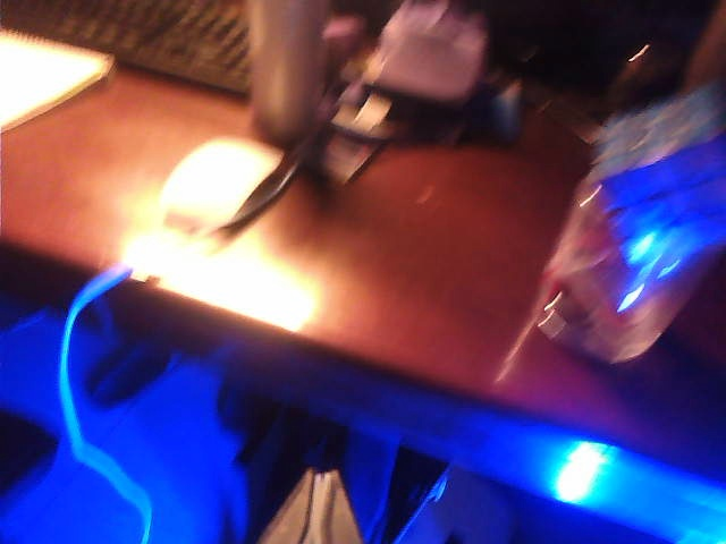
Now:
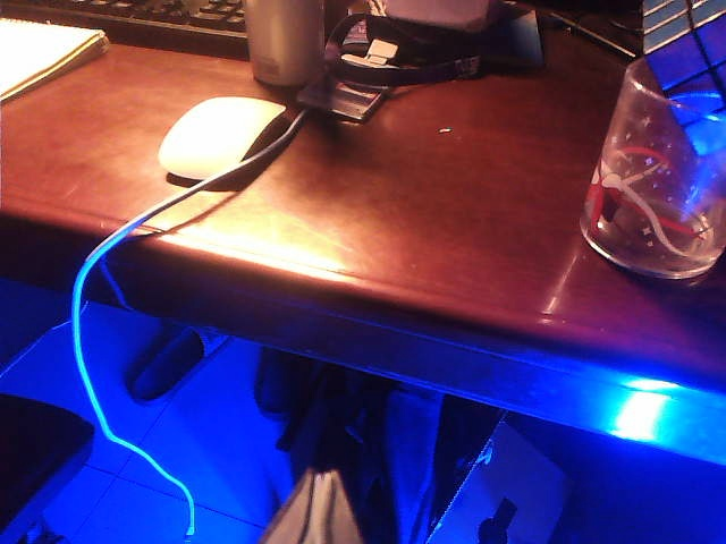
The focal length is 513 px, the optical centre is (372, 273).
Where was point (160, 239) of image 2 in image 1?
[159, 285]
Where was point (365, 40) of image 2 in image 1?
[359, 100]
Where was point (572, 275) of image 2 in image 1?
[523, 348]
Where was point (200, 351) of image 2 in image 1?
[162, 367]
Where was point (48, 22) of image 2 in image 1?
[54, 45]
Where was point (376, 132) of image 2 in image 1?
[362, 190]
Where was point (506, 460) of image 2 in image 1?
[456, 495]
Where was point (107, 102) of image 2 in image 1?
[110, 137]
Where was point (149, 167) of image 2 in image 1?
[149, 208]
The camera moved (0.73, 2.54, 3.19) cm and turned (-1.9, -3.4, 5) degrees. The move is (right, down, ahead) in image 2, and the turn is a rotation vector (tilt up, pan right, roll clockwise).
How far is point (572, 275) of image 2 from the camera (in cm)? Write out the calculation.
In image 1: (523, 348)
Lens distortion: small
With the camera's turn undone = (523, 348) rotated by (1.9, 3.4, -5) degrees = (561, 317)
Shift in y = 317 - 275 = 42 px
Pixels from centre = 317 - 273 = 44 px
Depth = (focal length * move down - pixels from centre * move ahead) / shift = (513 * 2.54 - 44 * 3.19) / 42 = (1303.02 - 140.36) / 42 = 1162.66 / 42 = 27.7 cm
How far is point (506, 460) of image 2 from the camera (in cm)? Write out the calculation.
In image 1: (456, 495)
Lens distortion: small
With the camera's turn undone = (456, 495) rotated by (1.9, 3.4, -5) degrees = (505, 468)
Shift in y = 468 - 460 = 8 px, too small to triangulate
Depth ≈ 78.1 cm
